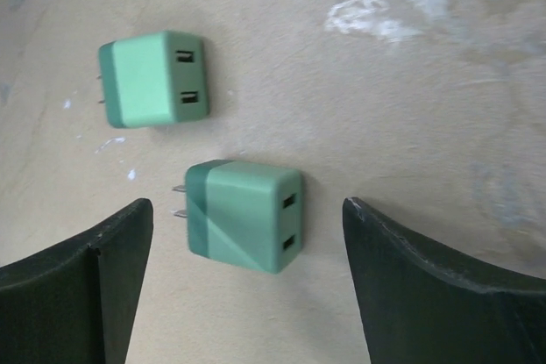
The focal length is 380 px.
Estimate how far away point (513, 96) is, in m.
0.117
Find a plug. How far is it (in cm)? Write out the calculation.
Position in the image: (243, 196)
Endpoints: (187, 207), (301, 223)
Size in the image = √((301 − 187)² + (223 − 207)²) = 115 px
Real size ≈ 4.9 cm
Distance from the camera = focal length × real size ÷ size in the image = 380 × 4.9 ÷ 115 = 16.2 cm
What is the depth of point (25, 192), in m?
0.303
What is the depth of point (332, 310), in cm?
16.7
